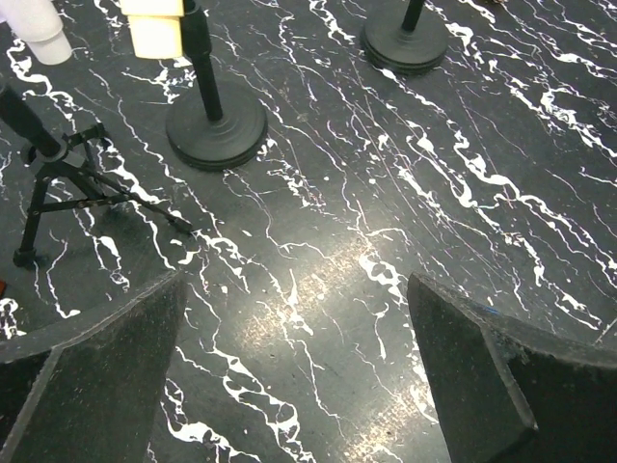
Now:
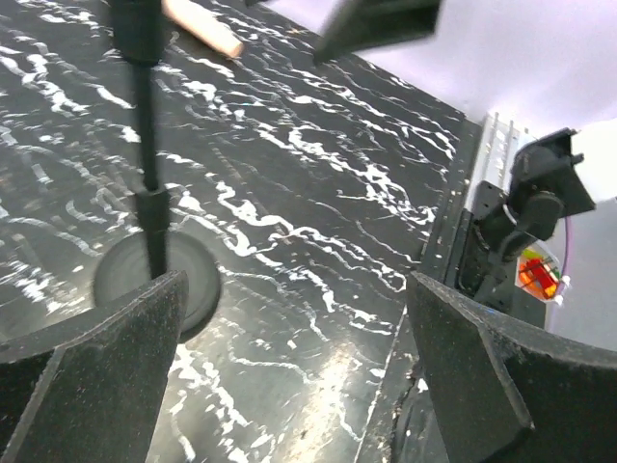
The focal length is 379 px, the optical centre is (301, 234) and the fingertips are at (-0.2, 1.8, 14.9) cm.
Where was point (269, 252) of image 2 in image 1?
[489, 210]
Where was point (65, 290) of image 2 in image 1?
[313, 193]
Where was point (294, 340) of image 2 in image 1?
[493, 298]
